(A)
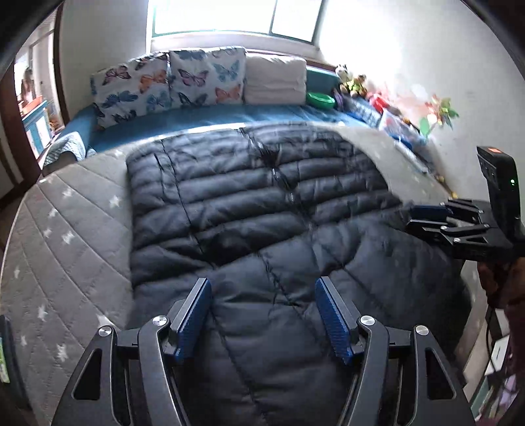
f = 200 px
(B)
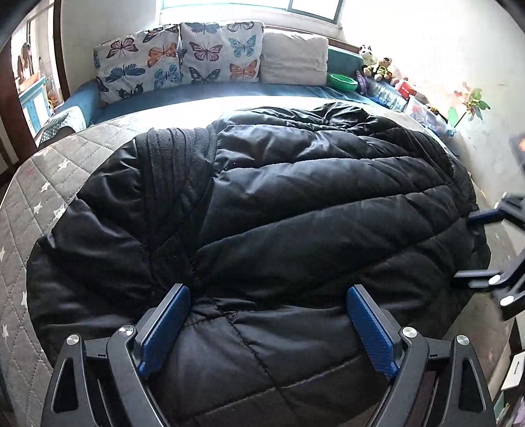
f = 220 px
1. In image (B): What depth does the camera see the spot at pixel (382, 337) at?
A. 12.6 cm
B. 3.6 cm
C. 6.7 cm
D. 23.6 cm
C. 6.7 cm
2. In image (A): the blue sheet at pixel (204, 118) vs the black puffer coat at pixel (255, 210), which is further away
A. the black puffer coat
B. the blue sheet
B. the blue sheet
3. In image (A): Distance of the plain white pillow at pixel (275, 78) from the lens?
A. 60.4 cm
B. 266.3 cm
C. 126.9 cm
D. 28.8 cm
C. 126.9 cm
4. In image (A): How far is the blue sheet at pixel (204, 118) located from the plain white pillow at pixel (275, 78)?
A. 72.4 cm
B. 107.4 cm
A. 72.4 cm
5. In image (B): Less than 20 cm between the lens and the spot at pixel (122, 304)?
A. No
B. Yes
B. Yes
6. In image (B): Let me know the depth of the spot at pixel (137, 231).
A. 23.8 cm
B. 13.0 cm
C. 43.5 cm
B. 13.0 cm
